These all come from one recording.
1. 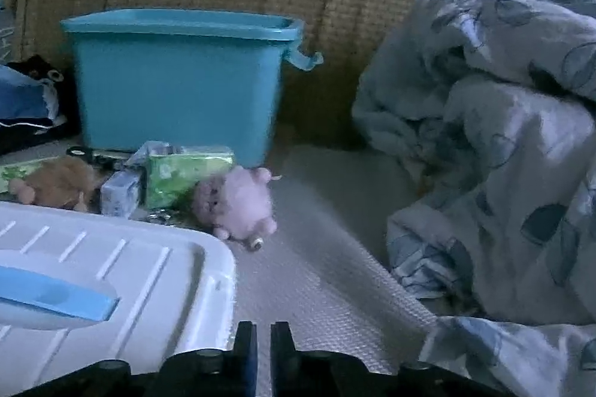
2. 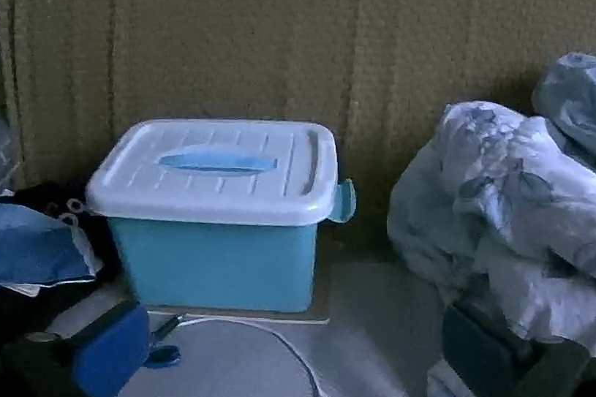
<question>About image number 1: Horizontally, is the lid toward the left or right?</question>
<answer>left</answer>
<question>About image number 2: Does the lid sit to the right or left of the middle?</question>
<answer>left</answer>
